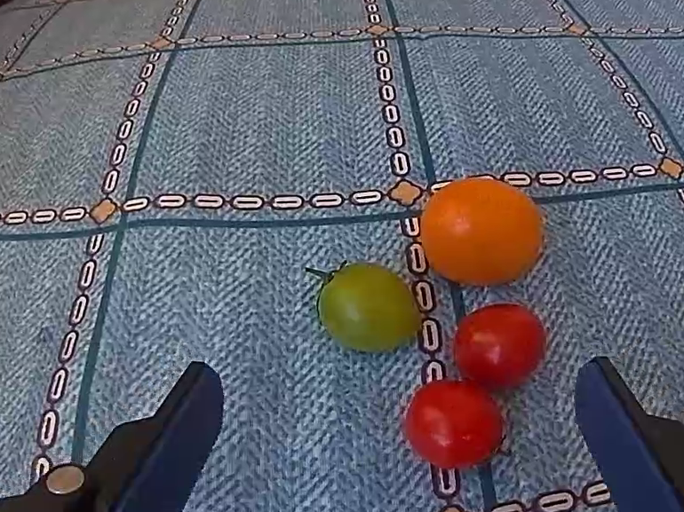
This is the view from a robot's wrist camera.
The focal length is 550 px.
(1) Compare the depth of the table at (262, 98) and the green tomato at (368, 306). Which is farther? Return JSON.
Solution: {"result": "table"}
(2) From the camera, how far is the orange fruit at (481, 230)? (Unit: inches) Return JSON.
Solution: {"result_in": 6.9}
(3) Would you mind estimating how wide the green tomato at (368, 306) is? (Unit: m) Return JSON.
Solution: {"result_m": 0.029}
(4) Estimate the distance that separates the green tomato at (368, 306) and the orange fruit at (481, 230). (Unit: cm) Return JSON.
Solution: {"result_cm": 4.4}
